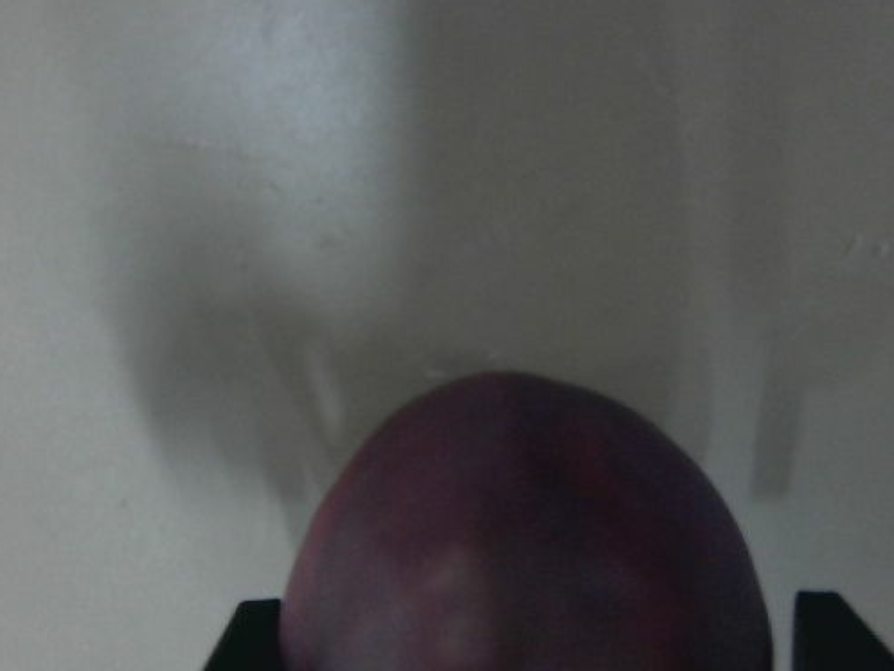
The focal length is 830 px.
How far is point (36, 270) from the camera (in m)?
0.136
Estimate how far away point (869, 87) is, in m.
0.125
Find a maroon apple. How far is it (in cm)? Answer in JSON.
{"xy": [522, 571], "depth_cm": 11.7}
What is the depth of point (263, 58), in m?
0.123
